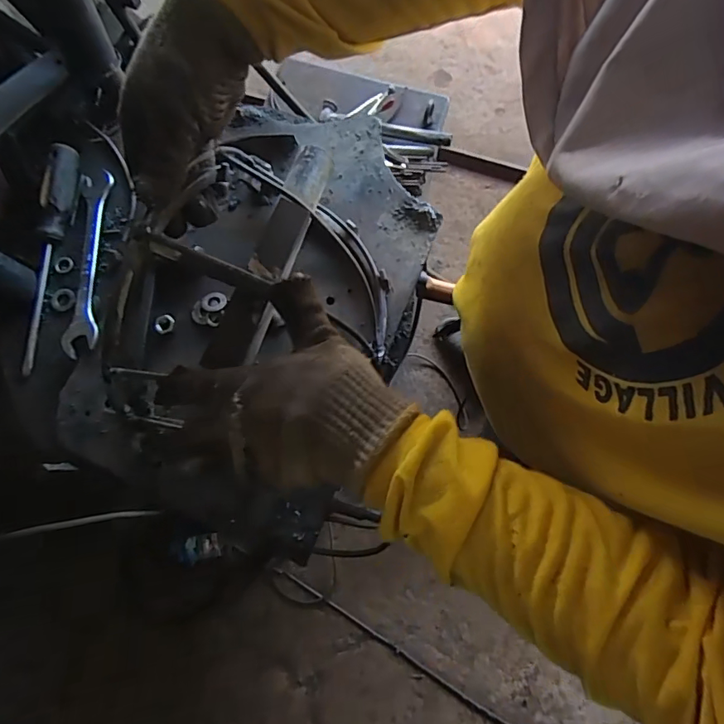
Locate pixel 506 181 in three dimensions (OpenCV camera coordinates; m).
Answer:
(0.415, -0.520, 1.392)

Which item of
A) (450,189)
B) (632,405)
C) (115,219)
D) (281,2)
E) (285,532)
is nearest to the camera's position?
(632,405)

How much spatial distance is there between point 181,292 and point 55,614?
3.859 ft

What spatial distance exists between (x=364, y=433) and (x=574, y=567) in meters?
0.121

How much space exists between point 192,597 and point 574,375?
124.9 cm

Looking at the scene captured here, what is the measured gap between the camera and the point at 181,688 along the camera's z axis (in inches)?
47.00

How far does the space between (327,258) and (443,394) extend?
0.869m

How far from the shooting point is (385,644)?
114.2 cm

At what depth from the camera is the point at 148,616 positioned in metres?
1.240

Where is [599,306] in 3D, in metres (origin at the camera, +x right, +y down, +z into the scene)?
(0.113, -0.026, 0.230)

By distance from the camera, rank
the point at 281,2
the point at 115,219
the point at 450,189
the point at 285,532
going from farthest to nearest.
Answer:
the point at 450,189 → the point at 115,219 → the point at 285,532 → the point at 281,2

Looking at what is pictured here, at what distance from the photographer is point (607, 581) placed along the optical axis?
0.227 m

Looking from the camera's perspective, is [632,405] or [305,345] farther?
[305,345]

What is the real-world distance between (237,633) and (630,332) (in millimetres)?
1257

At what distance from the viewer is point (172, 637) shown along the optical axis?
1.224 metres

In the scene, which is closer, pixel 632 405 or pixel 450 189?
pixel 632 405

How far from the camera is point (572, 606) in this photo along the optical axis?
0.229 metres

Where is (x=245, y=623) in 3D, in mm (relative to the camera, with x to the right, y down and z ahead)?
(-283, 635, 1178)

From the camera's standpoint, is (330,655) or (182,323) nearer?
(182,323)

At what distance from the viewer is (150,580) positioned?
4.059 feet

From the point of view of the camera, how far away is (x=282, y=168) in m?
0.497

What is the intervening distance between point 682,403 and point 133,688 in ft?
4.739

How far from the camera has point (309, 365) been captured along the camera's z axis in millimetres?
292
